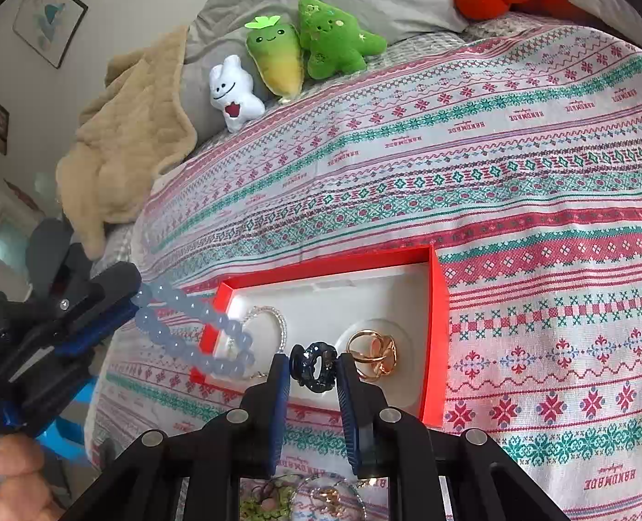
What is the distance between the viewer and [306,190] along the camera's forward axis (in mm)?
314

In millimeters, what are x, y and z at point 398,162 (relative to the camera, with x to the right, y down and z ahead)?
(78, -100, 267)

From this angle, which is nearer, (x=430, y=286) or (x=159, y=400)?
(x=430, y=286)

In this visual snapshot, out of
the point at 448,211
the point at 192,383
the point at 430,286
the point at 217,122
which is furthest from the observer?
the point at 217,122

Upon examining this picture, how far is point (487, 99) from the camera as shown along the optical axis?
23.2 cm

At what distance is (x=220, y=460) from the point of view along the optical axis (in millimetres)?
56

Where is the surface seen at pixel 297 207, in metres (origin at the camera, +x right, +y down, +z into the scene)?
(-0.025, -0.056, 0.295)

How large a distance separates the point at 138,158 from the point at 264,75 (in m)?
0.545

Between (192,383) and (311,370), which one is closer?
(311,370)

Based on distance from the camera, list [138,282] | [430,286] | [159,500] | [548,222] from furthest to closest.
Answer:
1. [548,222]
2. [430,286]
3. [138,282]
4. [159,500]

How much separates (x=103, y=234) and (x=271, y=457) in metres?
1.260

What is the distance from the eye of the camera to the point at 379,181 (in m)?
0.263

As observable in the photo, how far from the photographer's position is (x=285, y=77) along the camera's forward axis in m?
0.503

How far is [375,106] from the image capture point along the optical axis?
312 mm

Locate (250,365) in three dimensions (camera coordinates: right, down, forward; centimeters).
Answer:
(-5.2, 7.7, 19.4)

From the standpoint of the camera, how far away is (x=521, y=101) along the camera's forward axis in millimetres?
209

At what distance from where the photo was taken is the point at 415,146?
0.879 feet

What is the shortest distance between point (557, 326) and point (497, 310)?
0.044 metres

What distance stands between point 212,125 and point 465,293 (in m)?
0.744

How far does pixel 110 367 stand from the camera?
1.342 ft

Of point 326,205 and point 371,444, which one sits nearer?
point 371,444

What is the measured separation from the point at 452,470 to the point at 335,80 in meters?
0.593

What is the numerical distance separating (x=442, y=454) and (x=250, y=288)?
0.199 meters
